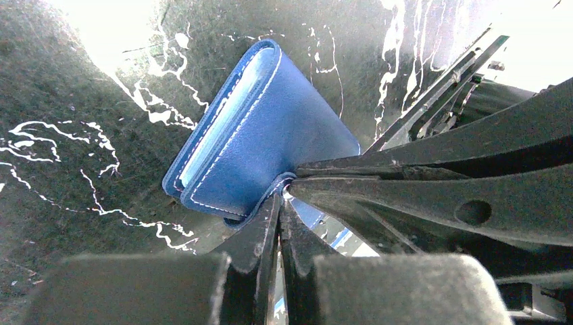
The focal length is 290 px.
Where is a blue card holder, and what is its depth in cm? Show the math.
Location: (269, 128)
Endpoints: (182, 203), (316, 90)
Span in the image = √((316 − 182)² + (203 − 90)²) = 175 px
Actual span ≈ 7.9 cm
Depth = focal length × actual span / span in the image = 290 × 7.9 / 175 = 13.1 cm
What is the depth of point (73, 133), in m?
0.09
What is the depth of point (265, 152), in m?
0.13
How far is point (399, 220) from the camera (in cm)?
12.0
